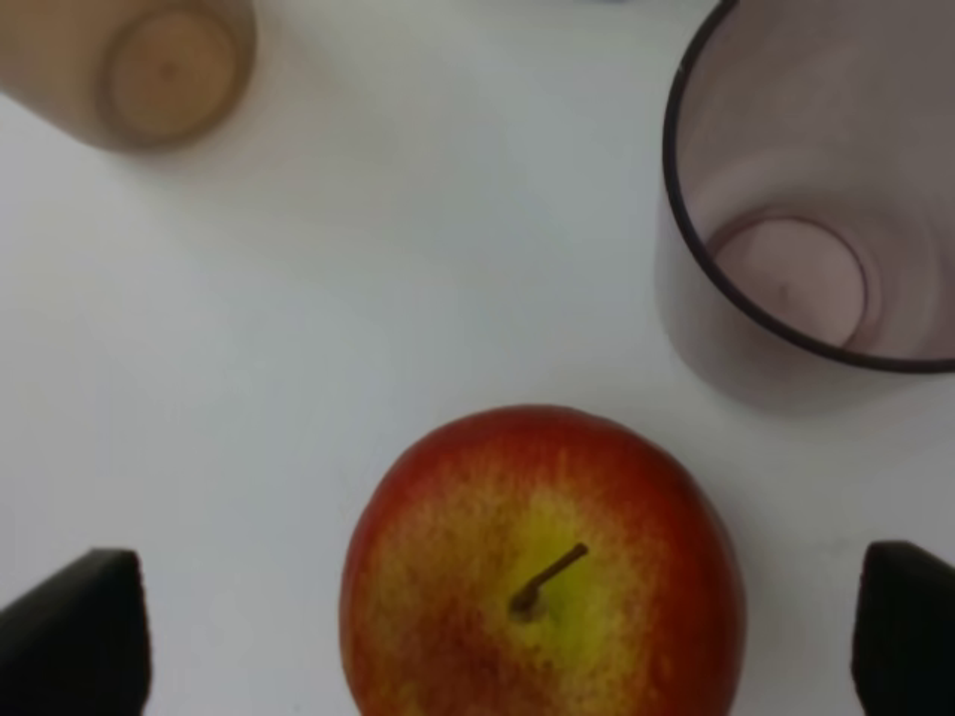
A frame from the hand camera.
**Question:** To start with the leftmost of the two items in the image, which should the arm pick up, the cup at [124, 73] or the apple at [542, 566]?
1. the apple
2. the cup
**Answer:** 2

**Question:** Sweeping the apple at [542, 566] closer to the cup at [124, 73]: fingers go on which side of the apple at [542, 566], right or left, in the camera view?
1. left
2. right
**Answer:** 2

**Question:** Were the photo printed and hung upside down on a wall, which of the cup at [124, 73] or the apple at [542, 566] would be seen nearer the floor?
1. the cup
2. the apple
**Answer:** 1

